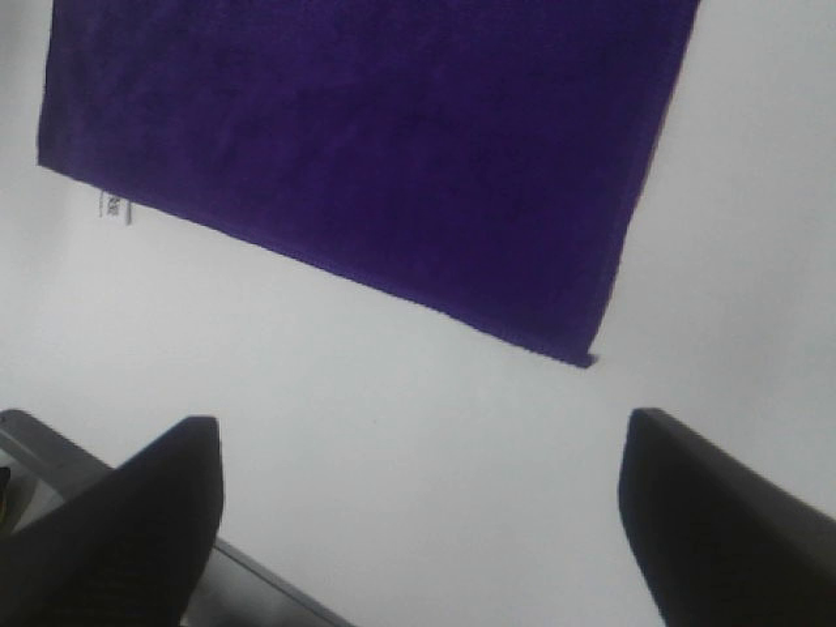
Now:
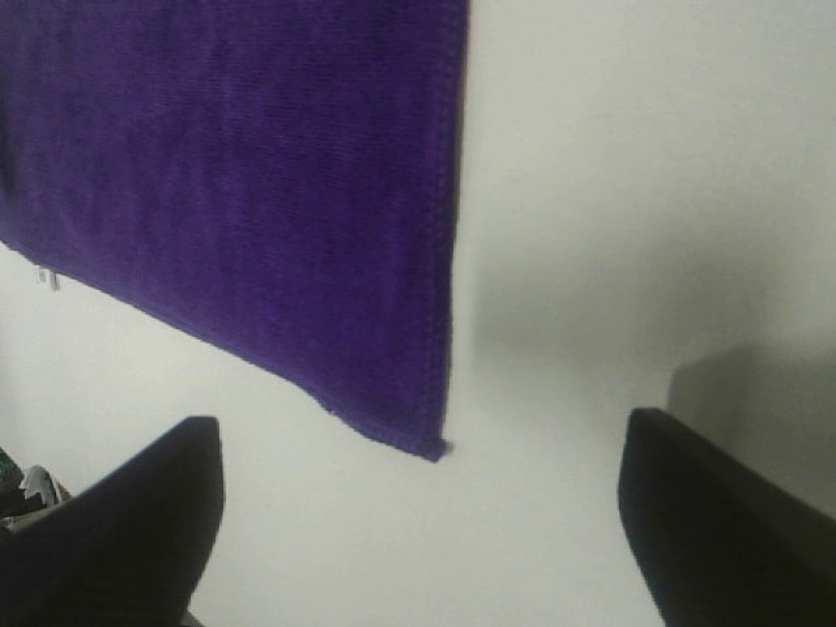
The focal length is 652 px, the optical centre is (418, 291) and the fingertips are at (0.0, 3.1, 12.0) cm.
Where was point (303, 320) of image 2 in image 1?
[469, 263]
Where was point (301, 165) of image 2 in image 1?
[502, 140]
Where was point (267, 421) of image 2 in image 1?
[400, 343]
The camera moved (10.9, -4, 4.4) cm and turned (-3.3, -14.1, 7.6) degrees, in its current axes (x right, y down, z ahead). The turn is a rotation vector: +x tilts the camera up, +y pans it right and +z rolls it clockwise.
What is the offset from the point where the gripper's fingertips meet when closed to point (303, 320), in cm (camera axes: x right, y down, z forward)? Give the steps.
Same point in image 1: (469, 263)
Lens distortion: small
With the camera's turn undone = (469, 263) rotated by (3.3, 14.1, -7.6) degrees = (630, 205)
Parallax in x = 630 − 303 = 327 px
Pixels from centre = 630 − 418 = 212 px
Depth = (focal length × move right − pixels from centre × move ahead) / parallax = (652 × 10.9 − 212 × 4.4) / 327 = (7106.8 − 932.8) / 327 = 6174 / 327 = 18.9 cm
Right of the camera = (x − centre x) × depth / focal length = (303 − 418) × 18.9 / 652 = -3.3 cm
Down from the camera = (y − centre y) × depth / focal length = (320 − 291) × 18.9 / 652 = 0.8 cm
From the fingertips = (right, down, depth) − fingertips = (-3.3, 0.8, 18.9) − (0.0, 3.1, 12.0) = (-3.3, -2.3, 6.9) cm
Is that point where the fingertips would close? no
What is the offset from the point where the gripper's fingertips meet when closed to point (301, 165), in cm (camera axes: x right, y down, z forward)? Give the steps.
Same point in image 1: (502, 140)
Lens distortion: small
With the camera's turn undone = (502, 140) rotated by (3.3, 14.1, -7.6) degrees = (651, 67)
Parallax in x = 651 − 301 = 350 px
Pixels from centre = 651 − 418 = 233 px
Depth = (focal length × move right − pixels from centre × move ahead) / parallax = (652 × 10.9 − 233 × 4.4) / 350 = (7106.8 − 1025.2) / 350 = 6081.6 / 350 = 17.4 cm
Right of the camera = (x − centre x) × depth / focal length = (301 − 418) × 17.4 / 652 = -3.1 cm
Down from the camera = (y − centre y) × depth / focal length = (165 − 291) × 17.4 / 652 = -3.4 cm
From the fingertips = (right, down, depth) − fingertips = (-3.1, -3.4, 17.4) − (0.0, 3.1, 12.0) = (-3.1, -6.5, 5.4) cm
Is that point where the fingertips would close? no
